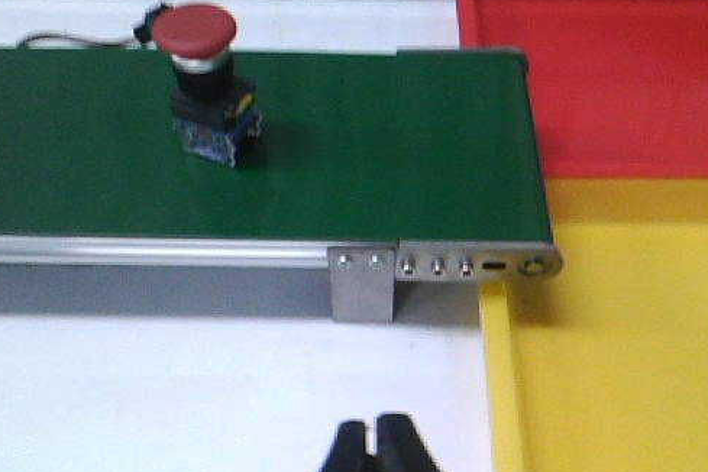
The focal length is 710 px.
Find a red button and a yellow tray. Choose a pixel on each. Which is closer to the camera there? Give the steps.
Red button: pixel (194, 31), depth ~ 33.1 cm
Yellow tray: pixel (665, 374), depth ~ 37.3 cm
Depths: 33.1 < 37.3
Closer: red button
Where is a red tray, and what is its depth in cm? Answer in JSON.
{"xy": [684, 64], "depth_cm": 52.0}
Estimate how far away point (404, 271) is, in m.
0.35
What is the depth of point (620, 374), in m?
0.37
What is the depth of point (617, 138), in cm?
47.4
